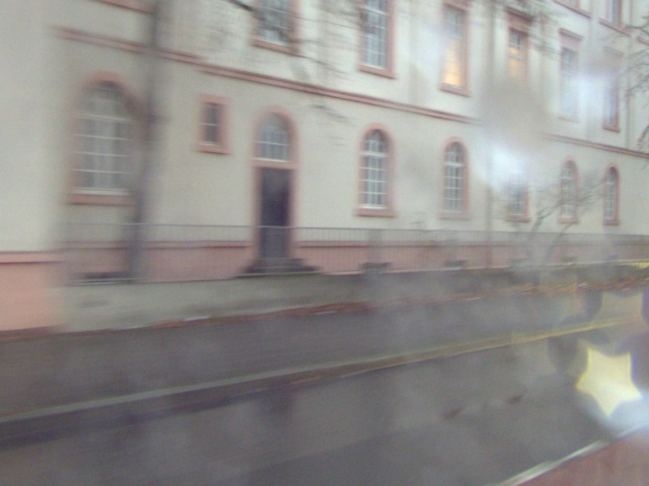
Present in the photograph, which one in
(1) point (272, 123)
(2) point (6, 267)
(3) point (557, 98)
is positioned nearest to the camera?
(2) point (6, 267)

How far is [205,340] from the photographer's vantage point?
819cm

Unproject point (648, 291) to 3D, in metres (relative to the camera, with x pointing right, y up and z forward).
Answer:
(7.73, -1.12, 16.10)

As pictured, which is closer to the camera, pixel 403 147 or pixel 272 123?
pixel 272 123

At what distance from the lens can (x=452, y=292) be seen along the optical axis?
44.3 ft

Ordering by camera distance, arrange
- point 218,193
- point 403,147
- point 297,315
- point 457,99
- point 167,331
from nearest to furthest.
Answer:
point 167,331 < point 297,315 < point 218,193 < point 403,147 < point 457,99

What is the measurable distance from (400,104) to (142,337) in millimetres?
12192

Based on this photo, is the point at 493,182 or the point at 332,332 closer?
the point at 332,332

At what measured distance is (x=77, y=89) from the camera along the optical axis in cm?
1198

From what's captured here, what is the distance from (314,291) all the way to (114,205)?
14.6ft

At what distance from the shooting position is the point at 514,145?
22496mm

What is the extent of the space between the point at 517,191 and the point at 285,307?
47.7 feet

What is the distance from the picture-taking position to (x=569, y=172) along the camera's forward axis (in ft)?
82.9

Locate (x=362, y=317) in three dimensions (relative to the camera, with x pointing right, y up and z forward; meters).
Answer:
(0.60, -1.13, 10.44)

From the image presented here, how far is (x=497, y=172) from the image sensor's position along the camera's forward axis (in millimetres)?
21891

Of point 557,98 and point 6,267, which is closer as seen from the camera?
point 6,267

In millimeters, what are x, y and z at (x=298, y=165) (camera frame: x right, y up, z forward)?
(-651, 1849, 16178)

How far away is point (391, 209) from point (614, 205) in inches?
552

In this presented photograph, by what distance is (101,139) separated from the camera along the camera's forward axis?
41.2ft

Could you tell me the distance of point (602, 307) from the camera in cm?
1290

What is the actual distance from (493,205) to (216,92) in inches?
424

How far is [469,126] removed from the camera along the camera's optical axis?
2083 centimetres

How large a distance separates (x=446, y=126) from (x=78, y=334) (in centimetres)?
1441
